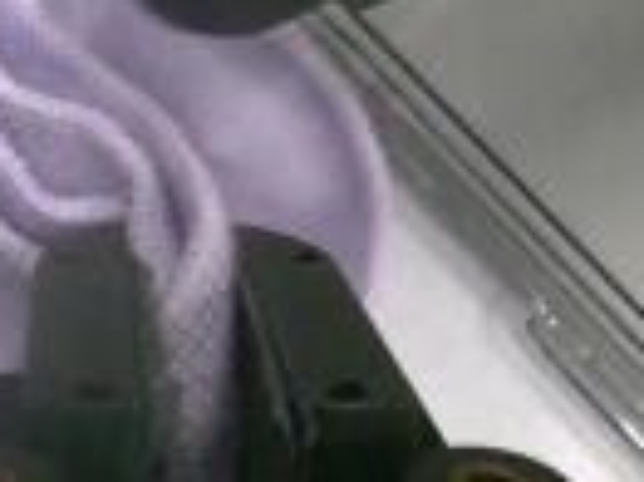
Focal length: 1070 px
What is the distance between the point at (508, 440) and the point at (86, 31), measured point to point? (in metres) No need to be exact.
About 0.09 m
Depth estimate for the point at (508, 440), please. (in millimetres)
About 161 mm
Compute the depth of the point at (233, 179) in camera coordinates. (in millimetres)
About 110 mm
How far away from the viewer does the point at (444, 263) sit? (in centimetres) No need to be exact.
About 16 cm
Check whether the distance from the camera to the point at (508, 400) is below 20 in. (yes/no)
Yes
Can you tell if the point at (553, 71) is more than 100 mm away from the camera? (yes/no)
Yes
